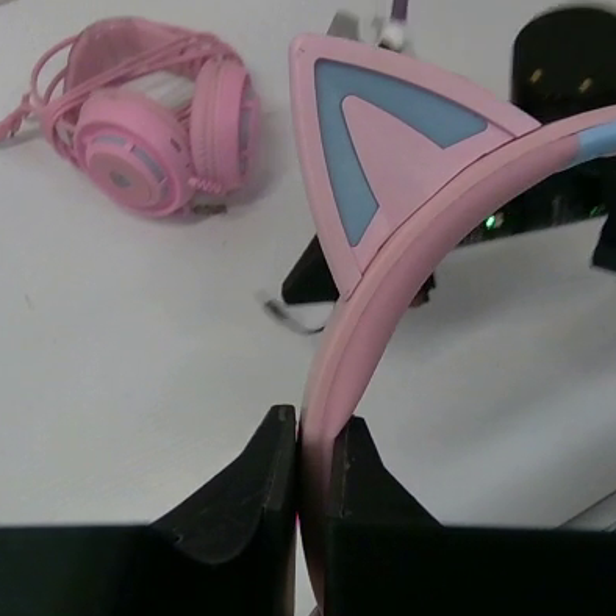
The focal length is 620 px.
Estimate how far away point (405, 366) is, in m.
0.520
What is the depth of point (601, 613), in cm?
3.1
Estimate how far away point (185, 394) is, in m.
0.507
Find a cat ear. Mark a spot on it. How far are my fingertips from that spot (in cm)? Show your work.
Where the fingertips would meet: pixel (320, 424), depth ≈ 14.9 cm
Cat ear: pixel (388, 124), depth ≈ 11.4 cm
Ahead = object depth - fingertip depth = 11.4 - 14.9 = -3.5 cm
Right of the fingertips ≈ 1.4 cm
Down from the fingertips ≈ -6.0 cm
Straight-line distance = √(ahead² + right² + down²) = √((-3.5)² + 1.4² + (-6.0)²) = 7.1 cm
